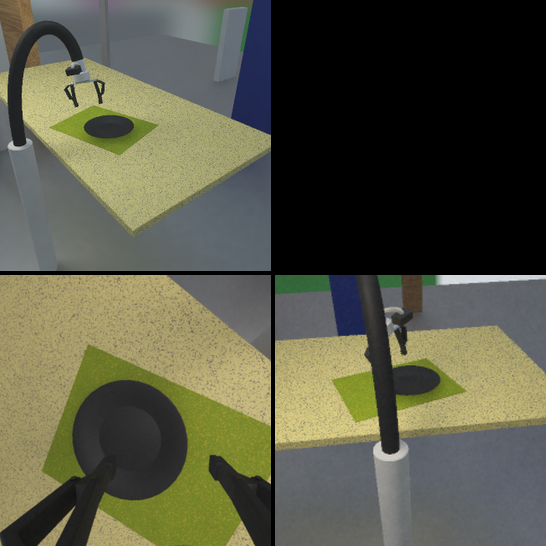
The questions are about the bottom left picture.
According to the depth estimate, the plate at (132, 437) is 28.2 cm from the camera.
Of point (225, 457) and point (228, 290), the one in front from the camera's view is point (225, 457).
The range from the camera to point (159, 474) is 26.1 cm.
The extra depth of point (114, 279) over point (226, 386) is 5.1 cm.
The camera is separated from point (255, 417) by 21.7 cm.
